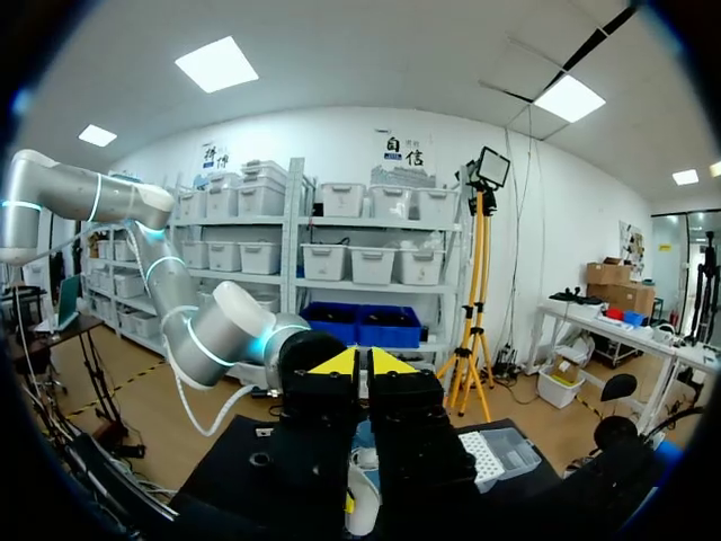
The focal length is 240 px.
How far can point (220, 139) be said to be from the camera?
6.734 ft

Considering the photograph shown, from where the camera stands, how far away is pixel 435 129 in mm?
2018

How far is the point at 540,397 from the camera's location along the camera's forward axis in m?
1.41

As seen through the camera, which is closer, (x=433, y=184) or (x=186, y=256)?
(x=186, y=256)

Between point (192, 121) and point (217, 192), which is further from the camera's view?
point (192, 121)

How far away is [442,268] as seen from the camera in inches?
76.33

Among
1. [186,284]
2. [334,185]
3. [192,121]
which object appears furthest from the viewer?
[192,121]

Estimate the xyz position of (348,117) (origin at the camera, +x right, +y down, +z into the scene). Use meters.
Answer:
(-0.166, -1.435, 2.025)

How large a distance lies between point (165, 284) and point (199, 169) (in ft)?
8.46

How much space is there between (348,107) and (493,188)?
1612 millimetres

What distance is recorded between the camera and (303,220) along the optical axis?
5.035 ft

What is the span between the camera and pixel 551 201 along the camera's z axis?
2.04m

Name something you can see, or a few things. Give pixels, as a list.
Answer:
- clear tip box [496, 458]

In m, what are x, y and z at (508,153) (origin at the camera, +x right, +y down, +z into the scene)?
(1.535, -1.176, 2.015)

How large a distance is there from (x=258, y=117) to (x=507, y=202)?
2.77m

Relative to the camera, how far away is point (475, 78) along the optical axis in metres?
1.36

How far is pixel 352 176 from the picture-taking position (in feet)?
6.71

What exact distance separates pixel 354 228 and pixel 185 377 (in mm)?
1740
